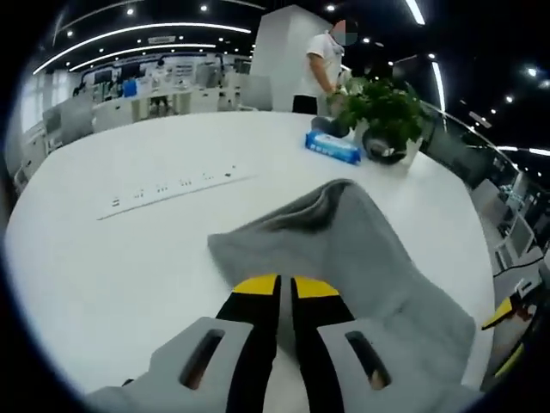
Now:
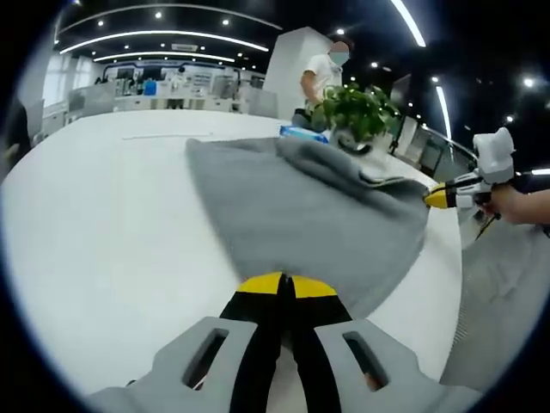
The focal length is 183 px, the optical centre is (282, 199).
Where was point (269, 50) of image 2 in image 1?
[252, 31]
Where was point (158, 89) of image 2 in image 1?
[139, 87]
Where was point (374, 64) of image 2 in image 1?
[366, 40]
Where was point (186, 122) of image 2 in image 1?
[180, 147]
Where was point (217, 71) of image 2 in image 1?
[199, 59]
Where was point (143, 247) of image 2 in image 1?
out of view
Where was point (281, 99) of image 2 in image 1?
[275, 83]
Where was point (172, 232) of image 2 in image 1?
out of view
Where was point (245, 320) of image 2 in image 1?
on the gripper
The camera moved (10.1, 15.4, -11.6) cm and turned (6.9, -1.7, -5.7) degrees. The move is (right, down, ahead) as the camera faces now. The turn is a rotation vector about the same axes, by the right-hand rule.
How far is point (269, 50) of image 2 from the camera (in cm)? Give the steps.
In image 1: (252, 31)
Lens distortion: too large to triangulate
Estimated depth ≈ 377.2 cm
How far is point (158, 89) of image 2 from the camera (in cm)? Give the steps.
In image 1: (139, 87)
Lens distortion: too large to triangulate
Estimated depth ≈ 195.7 cm
